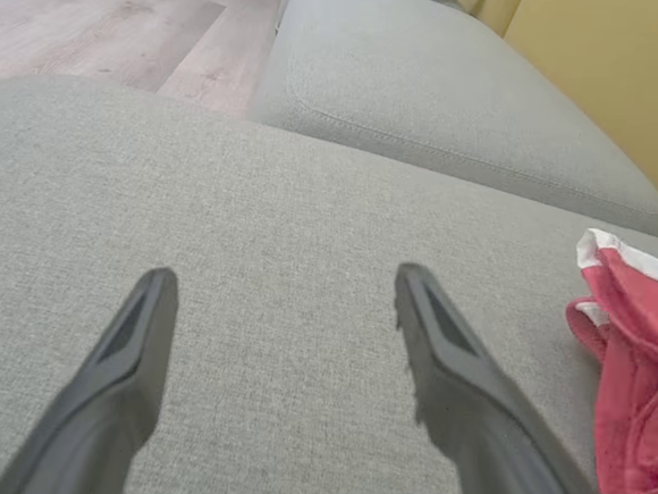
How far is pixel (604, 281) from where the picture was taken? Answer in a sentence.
The range from the camera to pixel (604, 281) is 11.0 inches.
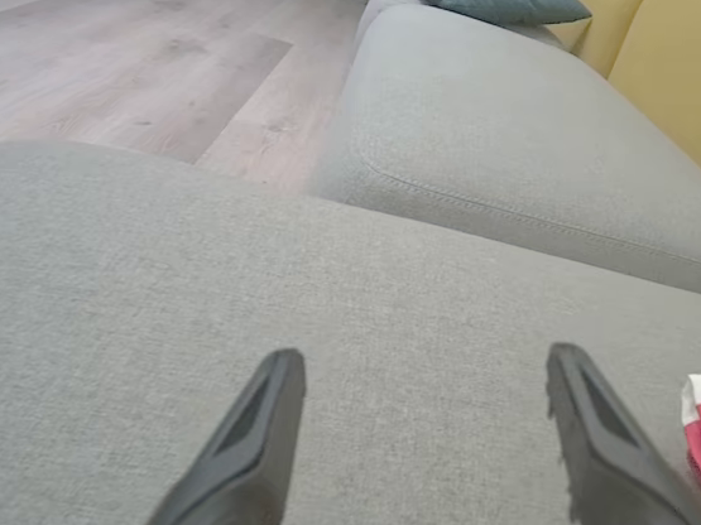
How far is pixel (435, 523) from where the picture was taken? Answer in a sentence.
The range from the camera to pixel (435, 523) is 8.3 inches.
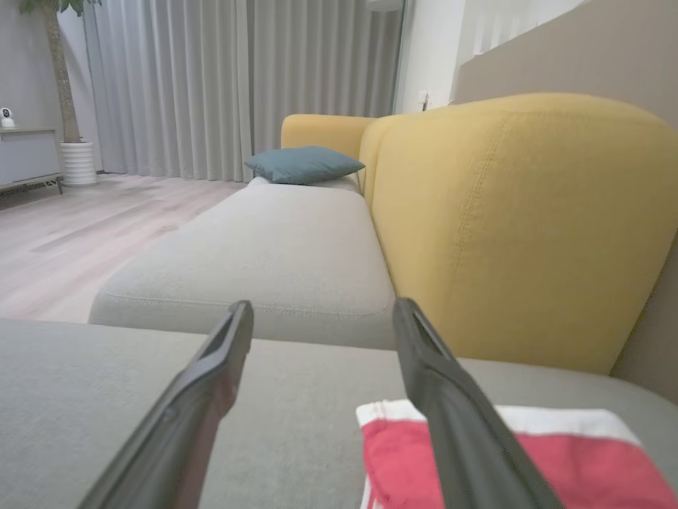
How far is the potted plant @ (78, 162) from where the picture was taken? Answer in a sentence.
The range from the camera to the potted plant @ (78, 162) is 116.0 inches.
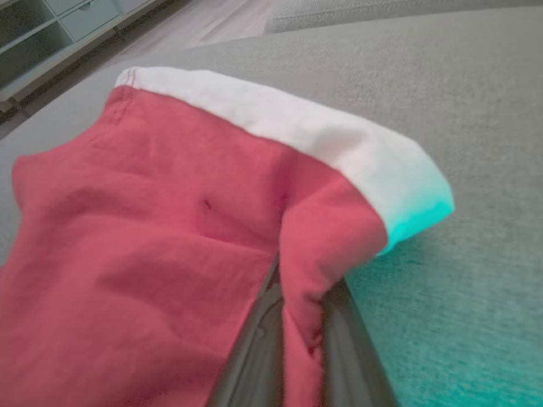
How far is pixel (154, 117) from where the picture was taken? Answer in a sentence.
The range from the camera to pixel (154, 117) is 5.7 inches.
